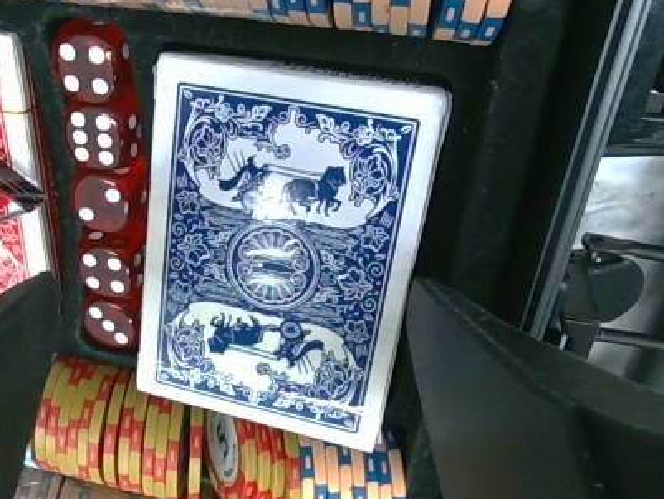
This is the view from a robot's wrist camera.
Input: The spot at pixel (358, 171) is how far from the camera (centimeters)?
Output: About 14.4 centimeters
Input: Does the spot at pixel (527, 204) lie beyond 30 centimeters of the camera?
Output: No
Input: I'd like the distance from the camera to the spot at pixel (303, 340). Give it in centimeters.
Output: About 16.1 centimeters
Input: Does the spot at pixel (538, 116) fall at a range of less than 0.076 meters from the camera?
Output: No
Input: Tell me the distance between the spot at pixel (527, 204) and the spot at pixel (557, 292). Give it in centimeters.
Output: About 1.8 centimeters
